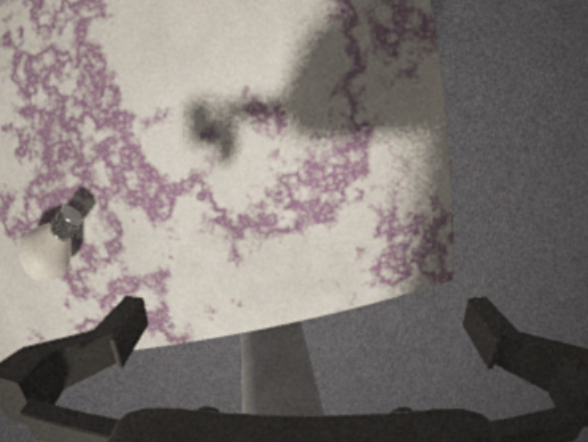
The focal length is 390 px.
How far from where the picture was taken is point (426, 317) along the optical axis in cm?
133.3

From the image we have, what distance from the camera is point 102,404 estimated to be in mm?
1319

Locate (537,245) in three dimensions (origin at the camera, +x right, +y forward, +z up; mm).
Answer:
(931, 1300, -106)

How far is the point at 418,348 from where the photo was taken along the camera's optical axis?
138.4cm

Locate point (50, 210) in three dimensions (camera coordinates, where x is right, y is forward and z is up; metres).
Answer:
(-0.141, 0.197, 0.004)

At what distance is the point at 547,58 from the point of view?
41.32 inches

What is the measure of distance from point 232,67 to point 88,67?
3.05 inches

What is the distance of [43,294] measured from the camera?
0.703ft

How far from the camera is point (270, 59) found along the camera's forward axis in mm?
185

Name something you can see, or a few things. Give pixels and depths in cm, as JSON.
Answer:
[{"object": "bulb", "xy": [50, 245], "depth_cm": 17.8}]

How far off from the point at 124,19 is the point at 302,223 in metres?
0.146

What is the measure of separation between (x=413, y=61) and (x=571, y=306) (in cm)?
180.8

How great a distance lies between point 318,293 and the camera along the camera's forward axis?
9.24 inches

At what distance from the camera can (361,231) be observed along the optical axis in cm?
22.4
